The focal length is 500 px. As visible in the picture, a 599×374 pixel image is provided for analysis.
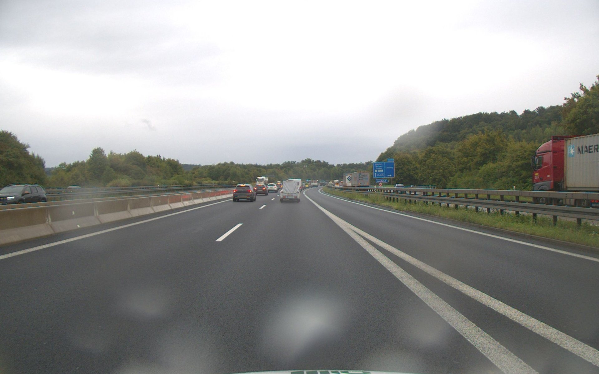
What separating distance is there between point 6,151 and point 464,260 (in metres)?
83.7

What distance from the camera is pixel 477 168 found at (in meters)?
69.8

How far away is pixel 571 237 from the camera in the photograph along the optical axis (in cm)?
1392

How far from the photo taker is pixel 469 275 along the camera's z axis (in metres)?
8.81

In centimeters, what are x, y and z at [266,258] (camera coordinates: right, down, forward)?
(-78, 147, 1044)

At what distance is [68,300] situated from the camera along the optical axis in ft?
21.3

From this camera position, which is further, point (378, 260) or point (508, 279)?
point (378, 260)

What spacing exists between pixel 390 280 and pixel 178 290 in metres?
3.34

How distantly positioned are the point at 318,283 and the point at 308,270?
1.38 meters

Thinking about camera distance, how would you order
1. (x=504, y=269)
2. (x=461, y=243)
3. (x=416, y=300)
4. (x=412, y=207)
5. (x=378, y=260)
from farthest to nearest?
1. (x=412, y=207)
2. (x=461, y=243)
3. (x=378, y=260)
4. (x=504, y=269)
5. (x=416, y=300)

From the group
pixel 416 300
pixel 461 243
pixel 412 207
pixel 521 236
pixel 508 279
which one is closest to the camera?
pixel 416 300

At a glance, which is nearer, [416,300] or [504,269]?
[416,300]

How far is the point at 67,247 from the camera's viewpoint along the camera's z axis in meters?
11.8

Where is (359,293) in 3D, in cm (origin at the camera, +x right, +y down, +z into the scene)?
(79, 150, 721)

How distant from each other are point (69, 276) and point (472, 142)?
74920 millimetres

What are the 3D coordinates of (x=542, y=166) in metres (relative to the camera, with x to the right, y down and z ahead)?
(13.47, -0.93, 28.48)

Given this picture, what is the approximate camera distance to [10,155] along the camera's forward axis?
3047 inches

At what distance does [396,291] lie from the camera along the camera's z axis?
736 centimetres

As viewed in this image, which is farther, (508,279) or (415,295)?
(508,279)

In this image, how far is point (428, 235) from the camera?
15.4m

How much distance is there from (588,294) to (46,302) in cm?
755

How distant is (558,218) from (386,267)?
10116 millimetres

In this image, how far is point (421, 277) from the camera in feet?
27.9
